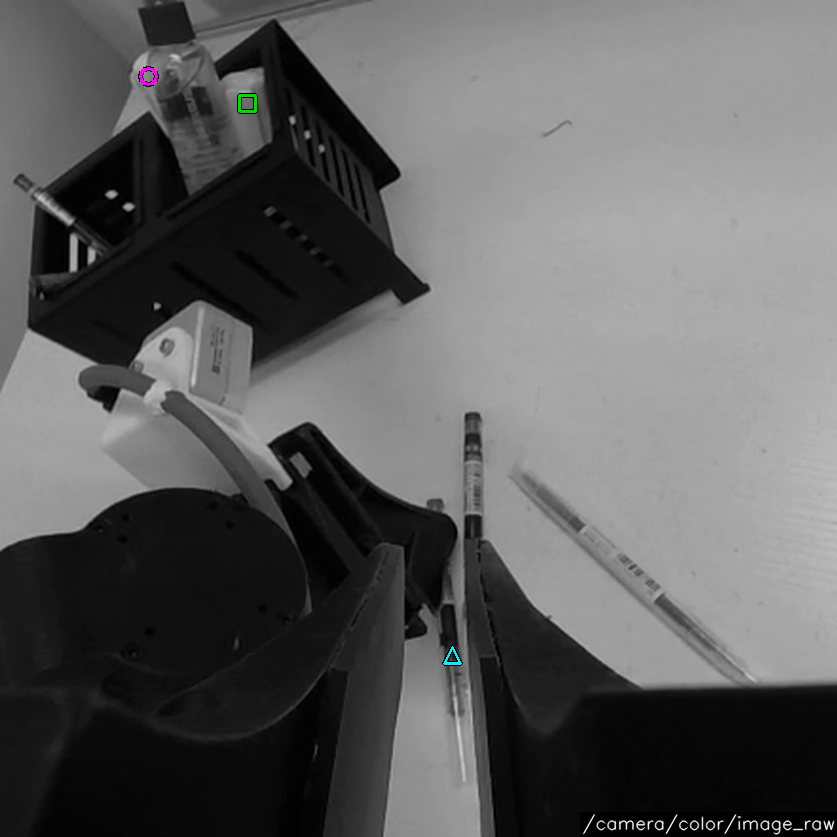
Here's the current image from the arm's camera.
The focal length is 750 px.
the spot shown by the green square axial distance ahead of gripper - 297 mm
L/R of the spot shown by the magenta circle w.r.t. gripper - left
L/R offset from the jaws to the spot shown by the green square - 100 mm left
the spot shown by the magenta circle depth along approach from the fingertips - 301 mm
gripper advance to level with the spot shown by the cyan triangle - 82 mm
